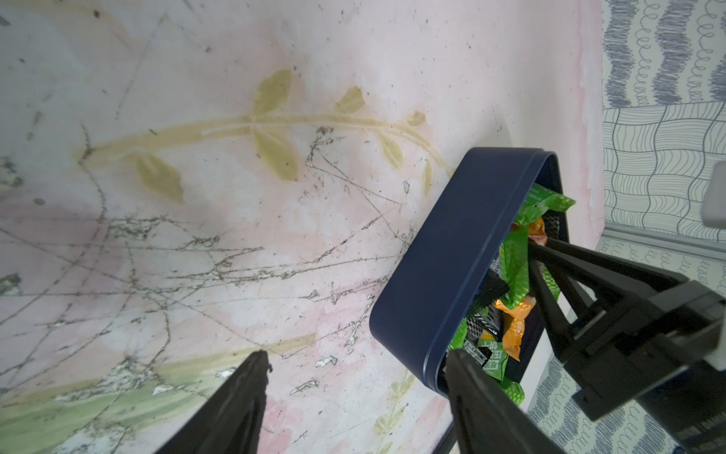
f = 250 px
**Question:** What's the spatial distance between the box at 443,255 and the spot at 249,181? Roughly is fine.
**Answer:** 135 millimetres

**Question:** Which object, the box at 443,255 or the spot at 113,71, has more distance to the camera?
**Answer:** The box at 443,255

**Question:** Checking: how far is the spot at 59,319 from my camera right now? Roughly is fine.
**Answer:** 94 millimetres

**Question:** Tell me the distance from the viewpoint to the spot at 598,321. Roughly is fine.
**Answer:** 158 millimetres

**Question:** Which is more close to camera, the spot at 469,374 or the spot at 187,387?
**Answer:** The spot at 469,374

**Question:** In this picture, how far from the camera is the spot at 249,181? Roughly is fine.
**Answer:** 123 millimetres

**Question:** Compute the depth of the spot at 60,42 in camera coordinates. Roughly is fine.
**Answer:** 81 millimetres

